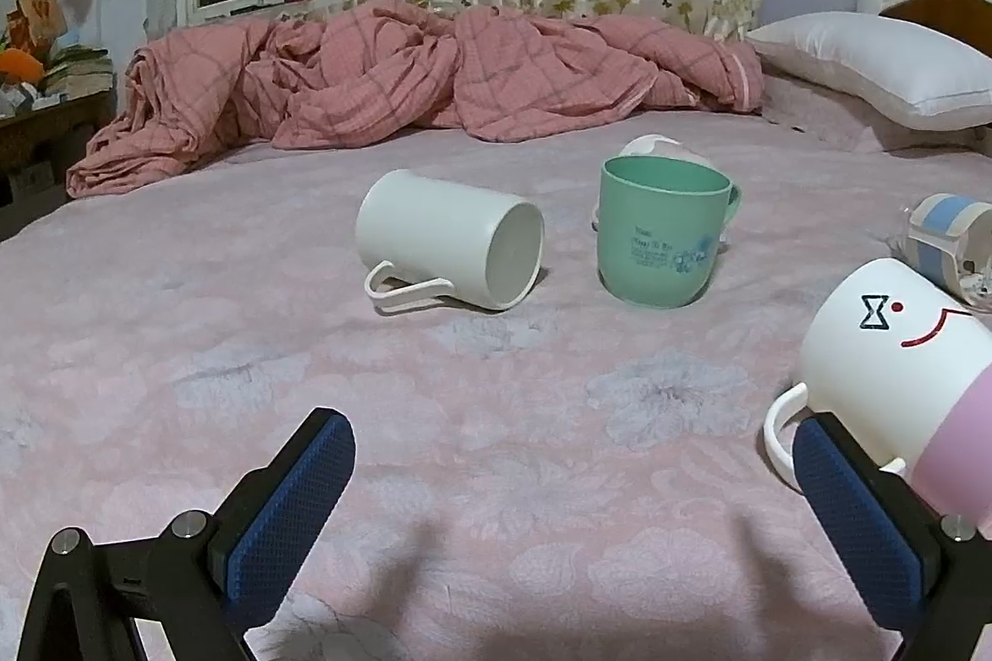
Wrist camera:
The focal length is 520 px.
If a tape measure were stretched from the green cup to the plain white mug, which way would it unroll in the image, right or left?
Left
Is the plain white mug's center x pixel coordinate greater than the green cup's?
No
Would the white pillow at (895, 74) be on the left or right hand side of a person facing the camera head-on?
Left
